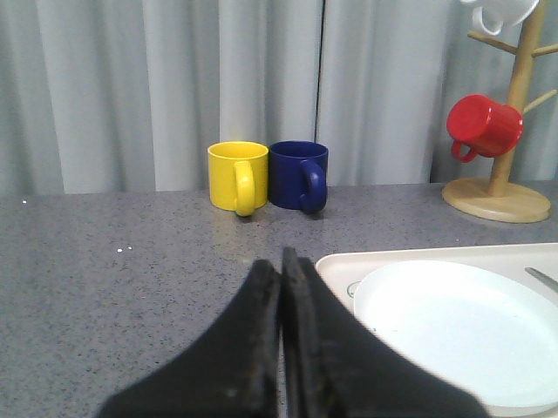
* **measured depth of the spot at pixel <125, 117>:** 67 cm
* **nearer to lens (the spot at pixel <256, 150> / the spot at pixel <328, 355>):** the spot at pixel <328, 355>
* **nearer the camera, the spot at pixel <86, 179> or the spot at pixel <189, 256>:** the spot at pixel <189, 256>
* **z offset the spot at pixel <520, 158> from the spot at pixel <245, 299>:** 66 cm
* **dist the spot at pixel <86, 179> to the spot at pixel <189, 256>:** 28 cm
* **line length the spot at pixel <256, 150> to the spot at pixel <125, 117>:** 21 cm
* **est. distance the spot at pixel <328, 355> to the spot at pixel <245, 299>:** 3 cm
